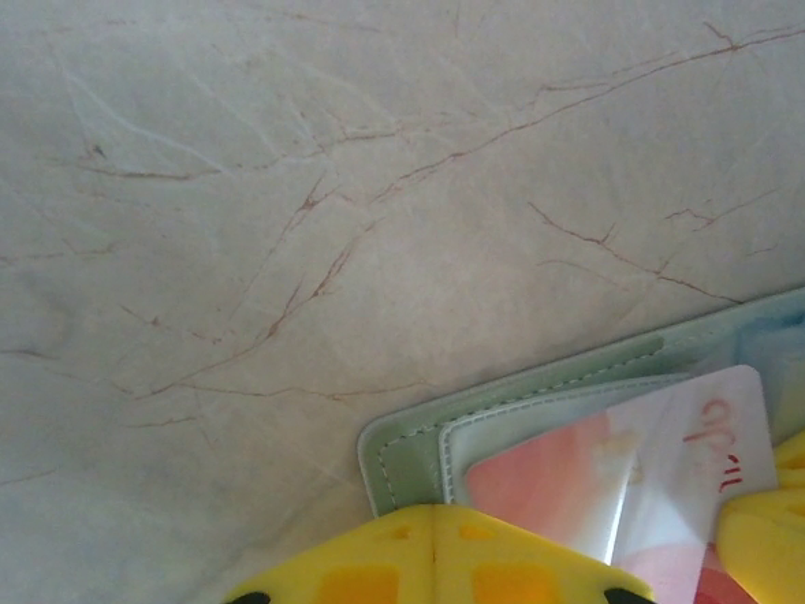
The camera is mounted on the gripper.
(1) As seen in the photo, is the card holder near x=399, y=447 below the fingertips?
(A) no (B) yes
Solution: (A)
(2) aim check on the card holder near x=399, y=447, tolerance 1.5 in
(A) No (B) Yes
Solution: (B)
